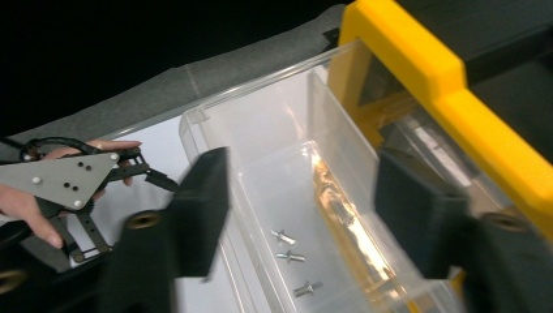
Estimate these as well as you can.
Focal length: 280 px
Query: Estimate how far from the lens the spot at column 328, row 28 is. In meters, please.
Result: 1.412 m from the camera.
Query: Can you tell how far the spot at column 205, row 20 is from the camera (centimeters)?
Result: Depth: 114.0 cm.
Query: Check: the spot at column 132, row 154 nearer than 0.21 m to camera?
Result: no
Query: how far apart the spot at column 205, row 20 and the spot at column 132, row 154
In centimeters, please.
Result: The distance is about 97.8 cm.
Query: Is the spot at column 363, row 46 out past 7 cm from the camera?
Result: yes
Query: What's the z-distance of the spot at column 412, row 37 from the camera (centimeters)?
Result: Close to 12.7 cm.
